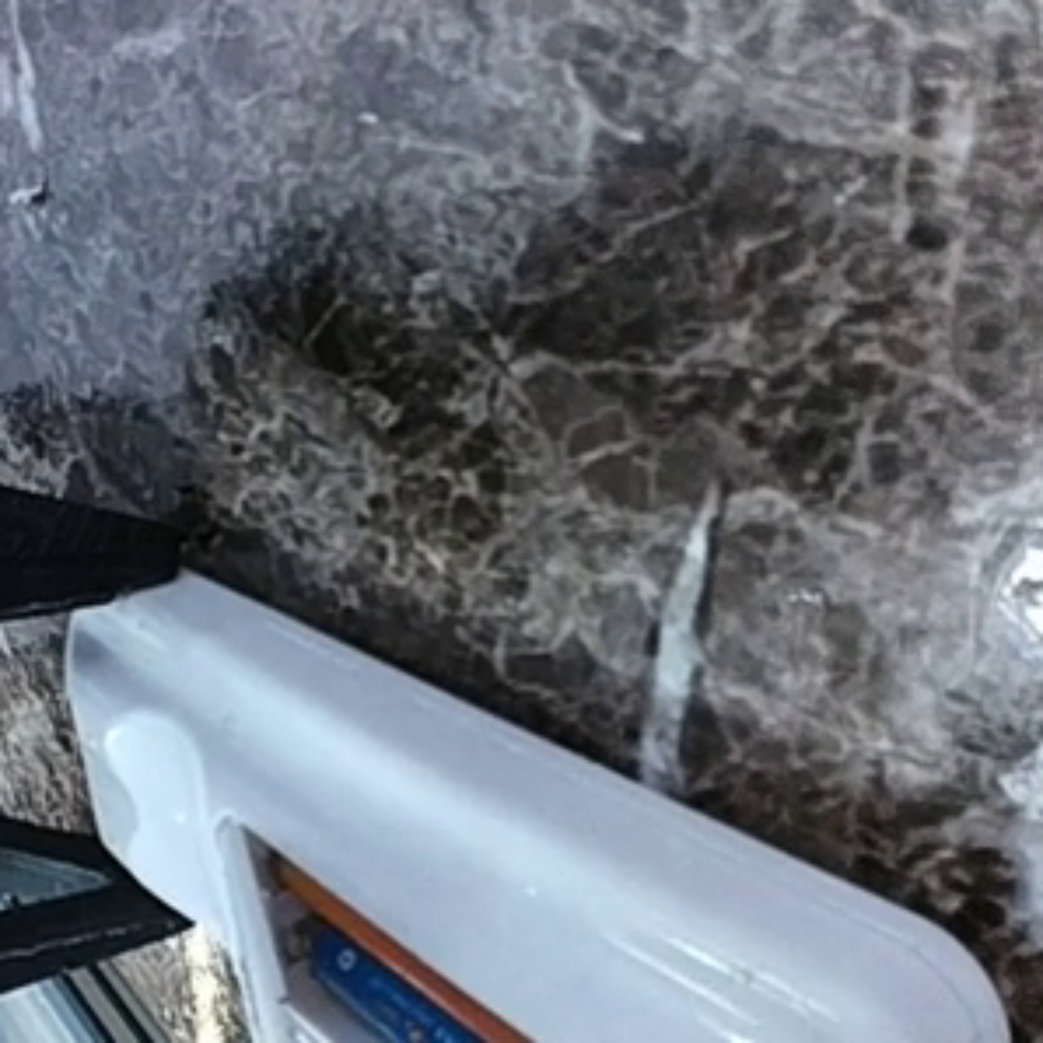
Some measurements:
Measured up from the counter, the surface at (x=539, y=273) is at 0.0 inches.
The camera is 2.6 inches above the counter.
